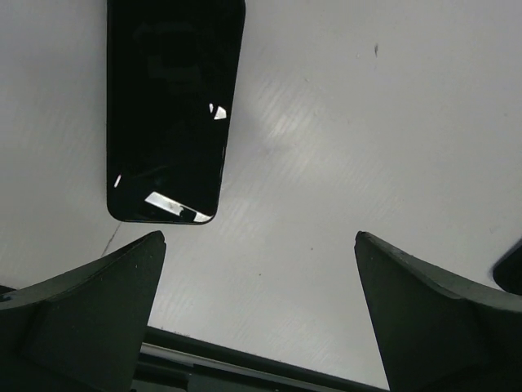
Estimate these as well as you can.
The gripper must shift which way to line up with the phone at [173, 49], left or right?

Left.

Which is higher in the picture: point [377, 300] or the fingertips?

The fingertips.

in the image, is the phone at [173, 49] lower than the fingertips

No.

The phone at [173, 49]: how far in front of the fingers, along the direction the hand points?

3.7 in.

